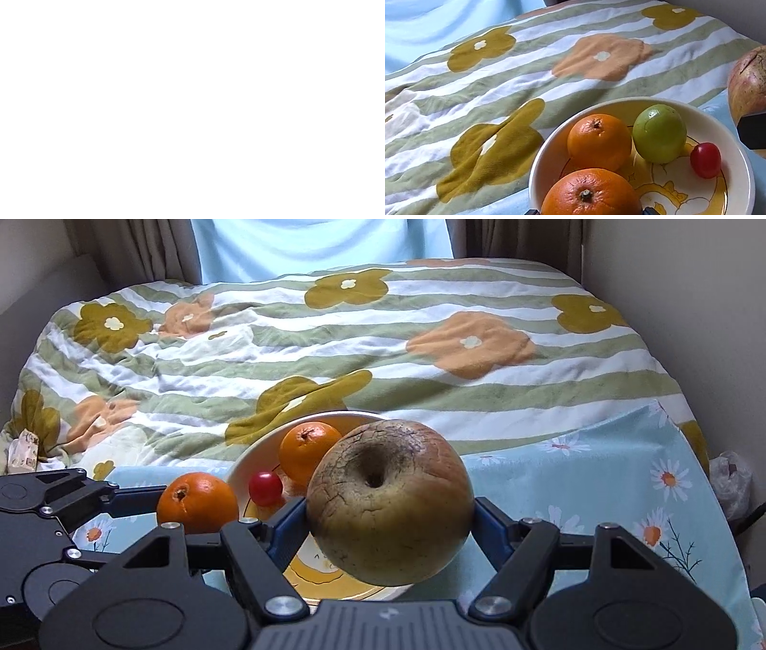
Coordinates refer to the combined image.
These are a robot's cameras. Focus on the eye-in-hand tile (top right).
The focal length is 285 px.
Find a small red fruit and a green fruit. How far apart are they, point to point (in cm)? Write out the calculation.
Small red fruit: pixel (706, 160), depth ≈ 24.8 cm
Green fruit: pixel (659, 133), depth ≈ 25.2 cm
Gap in the image plane ≈ 5.0 cm
Depth gap = 25.2 - 24.8 = 0.4 cm
Straight-line distance = √(gap in the image plane² + depth gap²) = √(5.0² + 0.4²) = 5.0 cm
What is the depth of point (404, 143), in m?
0.665
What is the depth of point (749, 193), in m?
0.208
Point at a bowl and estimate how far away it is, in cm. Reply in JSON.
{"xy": [742, 180], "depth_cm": 22.5}
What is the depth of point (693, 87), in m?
0.634
